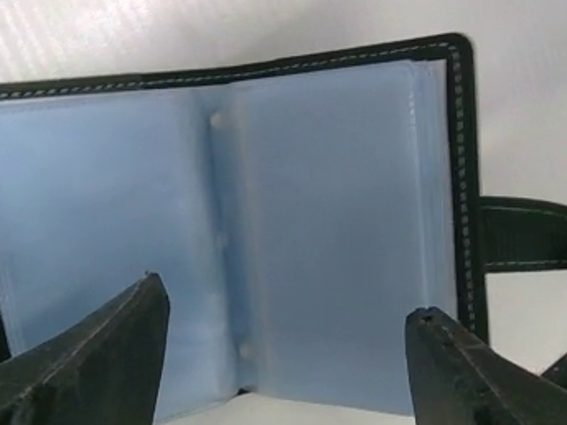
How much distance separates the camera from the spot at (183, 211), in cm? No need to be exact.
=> 19 cm
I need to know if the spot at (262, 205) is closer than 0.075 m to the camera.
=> No
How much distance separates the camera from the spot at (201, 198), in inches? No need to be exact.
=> 7 in
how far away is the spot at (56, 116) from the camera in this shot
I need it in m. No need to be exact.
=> 0.17 m
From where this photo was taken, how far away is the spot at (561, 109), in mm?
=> 255 mm
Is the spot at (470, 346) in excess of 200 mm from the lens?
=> No
